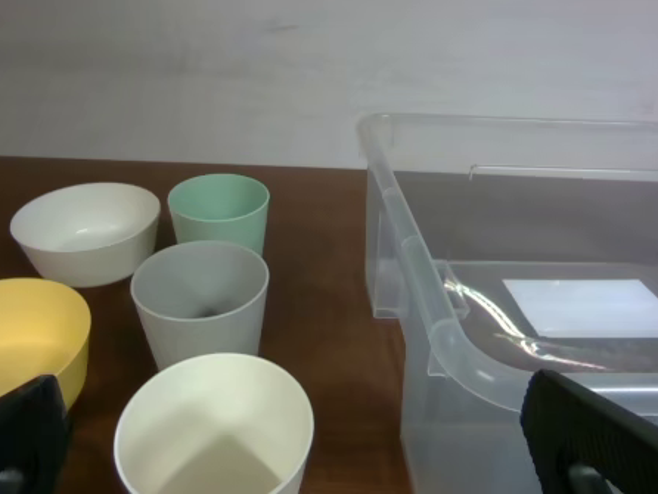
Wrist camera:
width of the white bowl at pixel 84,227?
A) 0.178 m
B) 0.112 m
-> B)
